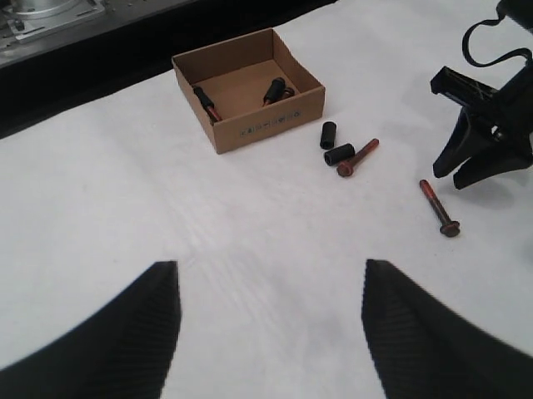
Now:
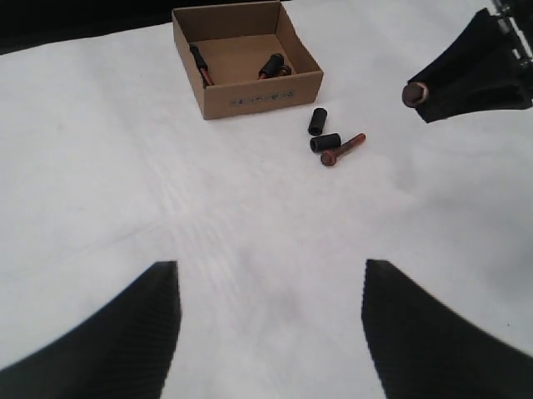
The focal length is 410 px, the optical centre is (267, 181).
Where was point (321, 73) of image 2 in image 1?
[323, 88]
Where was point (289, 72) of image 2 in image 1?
[292, 93]
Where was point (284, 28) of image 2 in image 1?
[280, 52]
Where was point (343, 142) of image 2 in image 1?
[357, 151]
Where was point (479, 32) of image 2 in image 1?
moved
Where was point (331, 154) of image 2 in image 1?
[347, 164]
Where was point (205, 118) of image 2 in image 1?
[218, 153]
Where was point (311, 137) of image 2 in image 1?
[324, 151]
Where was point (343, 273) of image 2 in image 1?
hidden
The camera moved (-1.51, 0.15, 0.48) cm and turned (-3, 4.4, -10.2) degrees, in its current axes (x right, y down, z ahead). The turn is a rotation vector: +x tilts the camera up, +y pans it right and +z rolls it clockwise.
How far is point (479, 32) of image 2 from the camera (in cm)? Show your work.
Match in image 1: it moved, so can't triangulate
Depth by eye ≈ 26.7 cm
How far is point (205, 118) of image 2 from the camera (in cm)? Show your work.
Match in image 1: (218, 153)
Lens distortion: small
Corrected for the turn = (218, 153) rotated by (3, -4.4, 10.2) degrees = (193, 120)
Shift in x = 193 - 205 = -12 px
Pixels from centre = 193 - 267 = -74 px
Depth = (focal length × move right - pixels from centre × move ahead) / shift = (410 × (-1.51) - (-74) × 0.48) / (-12) = (-619.1 - (-35.52)) / (-12) = -583.58 / (-12) = 48.6 cm
